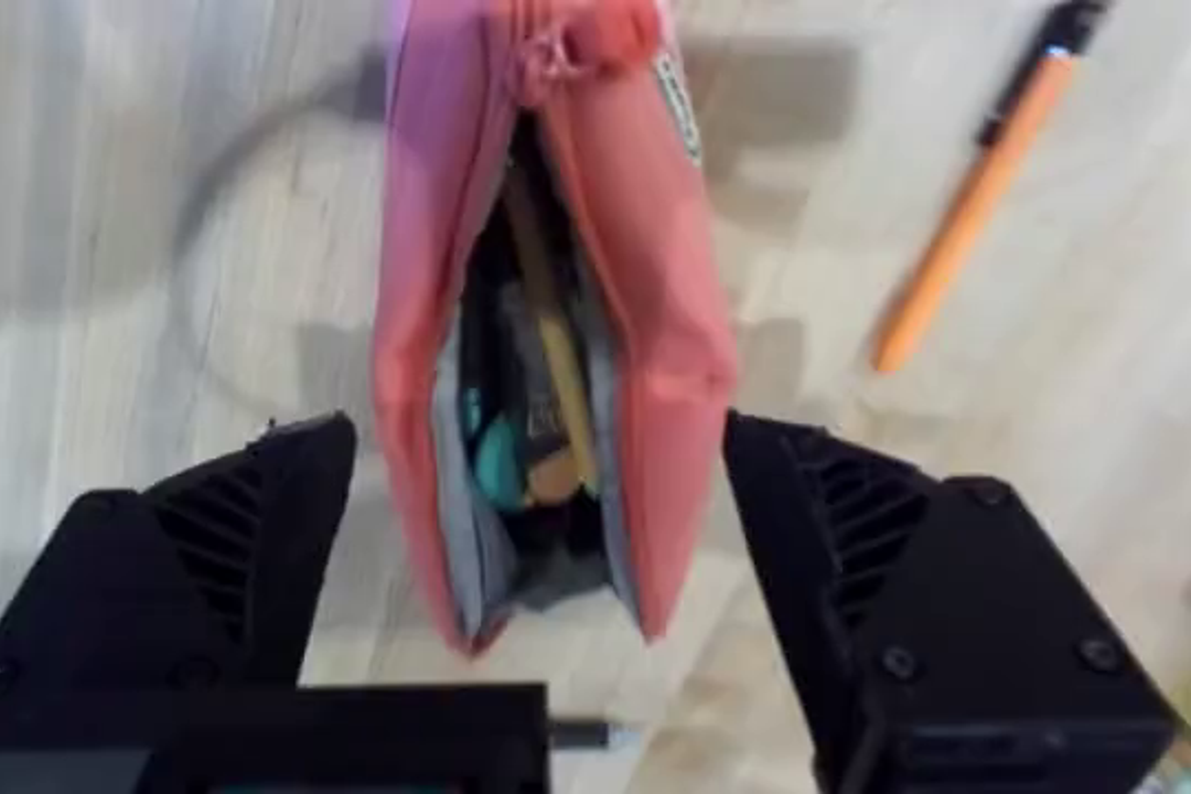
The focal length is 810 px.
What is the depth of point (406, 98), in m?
0.201
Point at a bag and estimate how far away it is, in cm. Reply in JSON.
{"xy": [556, 349], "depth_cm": 25.3}
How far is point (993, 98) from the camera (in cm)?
25.7
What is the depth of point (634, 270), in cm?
20.0
